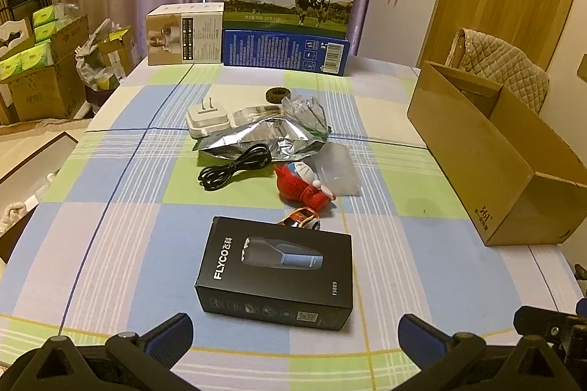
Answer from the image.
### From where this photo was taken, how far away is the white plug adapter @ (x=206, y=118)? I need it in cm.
About 43.1 cm.

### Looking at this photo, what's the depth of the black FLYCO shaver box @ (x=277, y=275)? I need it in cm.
Roughly 25.3 cm.

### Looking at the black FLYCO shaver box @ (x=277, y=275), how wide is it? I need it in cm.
Maybe 8.8 cm.

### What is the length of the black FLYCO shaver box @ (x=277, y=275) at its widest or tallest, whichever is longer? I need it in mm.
Somewhere around 126 mm.

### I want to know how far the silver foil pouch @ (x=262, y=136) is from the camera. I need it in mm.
Looks like 400 mm.

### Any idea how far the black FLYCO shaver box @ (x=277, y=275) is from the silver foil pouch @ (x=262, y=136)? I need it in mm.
About 223 mm apart.

